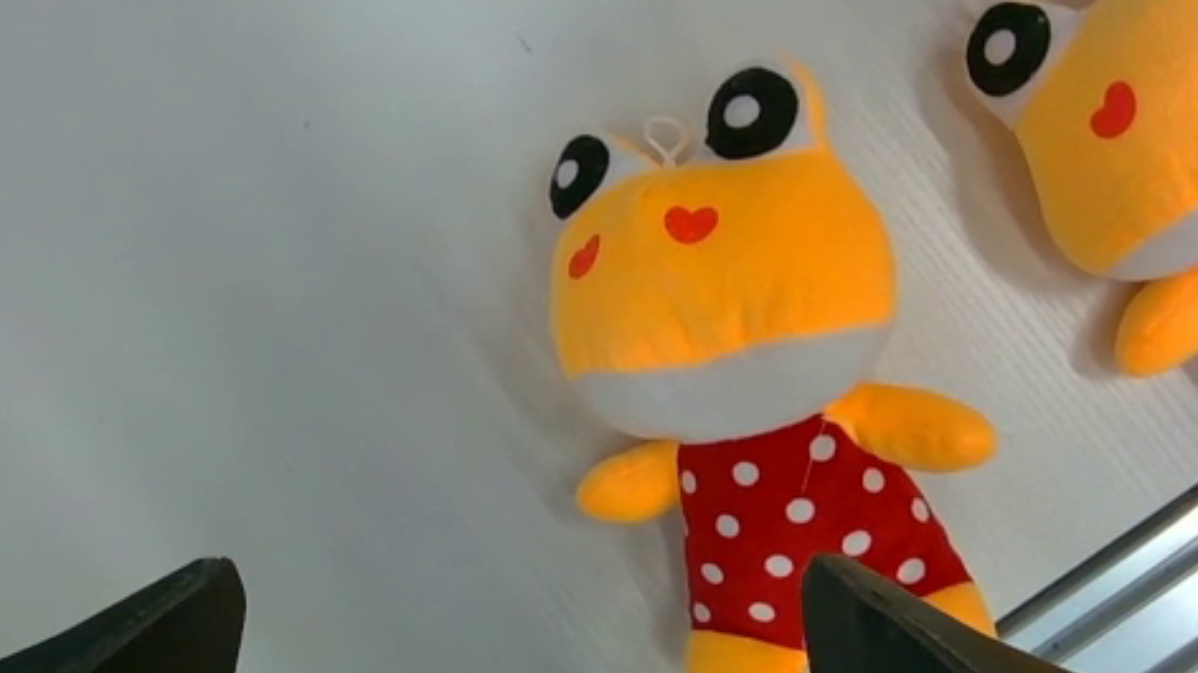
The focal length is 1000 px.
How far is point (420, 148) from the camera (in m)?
0.37
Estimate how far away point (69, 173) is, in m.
0.38
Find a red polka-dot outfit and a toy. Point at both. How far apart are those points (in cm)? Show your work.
Red polka-dot outfit: at (777, 499), depth ~ 30.3 cm
Toy: at (727, 300), depth ~ 27.6 cm
Offset in the image plane ~ 6.0 cm
Depth offset = 30.3 - 27.6 = 2.7 cm
Total distance = sqrt(offset in the image plane**2 + depth offset**2) = sqrt(6.0**2 + 2.7**2) = 6.6 cm
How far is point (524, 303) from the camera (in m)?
0.37
